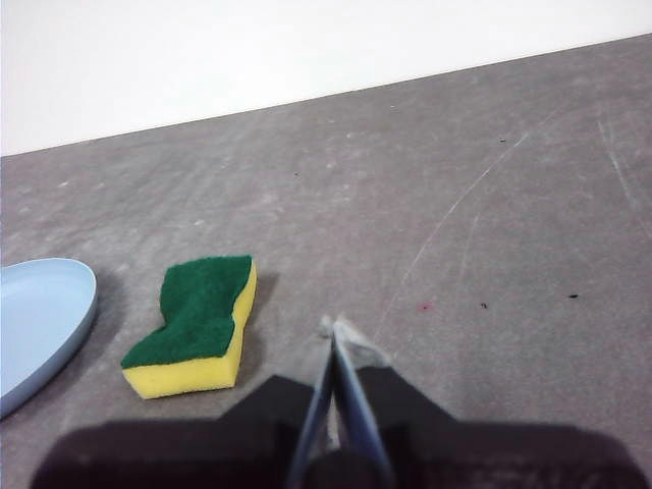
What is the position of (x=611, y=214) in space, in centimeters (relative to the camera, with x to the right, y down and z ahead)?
(20.6, -2.1, 34.2)

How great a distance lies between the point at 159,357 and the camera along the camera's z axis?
0.266 meters

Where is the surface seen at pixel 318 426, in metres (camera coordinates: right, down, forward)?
(-0.003, 0.040, 0.101)

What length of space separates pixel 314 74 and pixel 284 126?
0.132 meters

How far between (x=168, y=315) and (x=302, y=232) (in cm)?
14.4

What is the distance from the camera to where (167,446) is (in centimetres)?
5.4

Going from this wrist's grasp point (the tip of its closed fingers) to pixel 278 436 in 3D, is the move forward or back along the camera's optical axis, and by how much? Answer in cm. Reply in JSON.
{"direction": "back", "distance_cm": 7.5}

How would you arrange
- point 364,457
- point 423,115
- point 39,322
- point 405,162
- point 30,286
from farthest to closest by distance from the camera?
point 423,115 > point 405,162 > point 30,286 > point 39,322 > point 364,457

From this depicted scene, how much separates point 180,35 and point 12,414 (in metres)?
0.618

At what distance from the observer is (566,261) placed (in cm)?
31.1

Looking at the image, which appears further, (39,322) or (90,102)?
(90,102)

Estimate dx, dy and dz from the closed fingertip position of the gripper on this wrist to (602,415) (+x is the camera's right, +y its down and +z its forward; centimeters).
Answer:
(12.8, 5.6, 8.6)

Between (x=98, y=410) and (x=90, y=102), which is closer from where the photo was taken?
(x=98, y=410)

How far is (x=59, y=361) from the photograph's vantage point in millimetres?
311

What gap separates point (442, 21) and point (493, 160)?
1.132 feet

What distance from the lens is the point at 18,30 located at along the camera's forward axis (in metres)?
0.745

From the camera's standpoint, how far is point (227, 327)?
284 millimetres

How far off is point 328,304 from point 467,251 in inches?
4.37

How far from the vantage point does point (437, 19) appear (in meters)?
0.687

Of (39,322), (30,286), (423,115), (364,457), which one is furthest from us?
(423,115)

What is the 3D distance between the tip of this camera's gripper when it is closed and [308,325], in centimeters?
18.3

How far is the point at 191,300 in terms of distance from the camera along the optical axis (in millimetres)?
309

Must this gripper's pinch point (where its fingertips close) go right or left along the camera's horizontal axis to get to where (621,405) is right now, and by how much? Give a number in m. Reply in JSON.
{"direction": "right", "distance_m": 0.138}

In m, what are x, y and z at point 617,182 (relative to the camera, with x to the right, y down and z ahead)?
(0.229, -0.049, 0.373)

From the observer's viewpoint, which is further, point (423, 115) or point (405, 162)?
point (423, 115)

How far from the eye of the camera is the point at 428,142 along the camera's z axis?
52.0 cm

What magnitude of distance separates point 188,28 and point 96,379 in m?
0.599
